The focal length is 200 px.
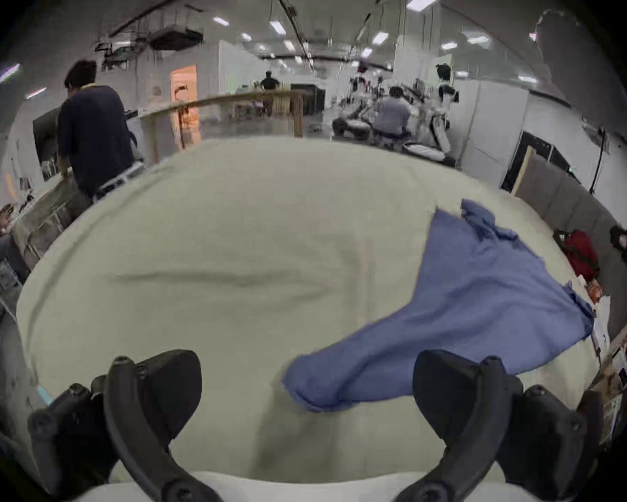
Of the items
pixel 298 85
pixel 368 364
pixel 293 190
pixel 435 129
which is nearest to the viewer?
pixel 368 364

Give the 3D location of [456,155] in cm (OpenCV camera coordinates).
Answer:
(248.8, -167.2, 262.6)

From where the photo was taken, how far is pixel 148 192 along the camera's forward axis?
399 mm

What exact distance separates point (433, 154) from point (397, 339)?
2.596 meters

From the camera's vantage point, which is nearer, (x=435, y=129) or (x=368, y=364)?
(x=368, y=364)

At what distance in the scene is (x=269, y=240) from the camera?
0.281 m

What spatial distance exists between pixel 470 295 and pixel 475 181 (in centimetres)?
98.9

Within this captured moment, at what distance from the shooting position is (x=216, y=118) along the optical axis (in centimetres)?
499.7

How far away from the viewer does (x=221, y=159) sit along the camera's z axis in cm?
58.9

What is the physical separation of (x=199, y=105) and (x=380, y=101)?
2.434 m

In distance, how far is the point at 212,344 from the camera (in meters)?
0.161

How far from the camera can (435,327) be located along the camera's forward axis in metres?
0.186

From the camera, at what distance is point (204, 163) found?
554 mm

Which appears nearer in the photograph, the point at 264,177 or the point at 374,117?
the point at 264,177

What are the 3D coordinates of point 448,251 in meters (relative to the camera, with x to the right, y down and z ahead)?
(0.227, -0.001, 0.287)

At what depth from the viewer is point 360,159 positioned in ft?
2.193

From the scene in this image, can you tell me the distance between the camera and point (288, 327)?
18.4 cm

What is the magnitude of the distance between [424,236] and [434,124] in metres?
2.521

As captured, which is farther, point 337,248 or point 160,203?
point 160,203

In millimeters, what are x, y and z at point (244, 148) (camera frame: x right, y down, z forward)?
(-270, -408, 695)

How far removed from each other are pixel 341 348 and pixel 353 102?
12.652 feet

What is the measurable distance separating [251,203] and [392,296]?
291 millimetres

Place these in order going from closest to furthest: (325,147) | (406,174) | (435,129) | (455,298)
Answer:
(455,298)
(406,174)
(325,147)
(435,129)
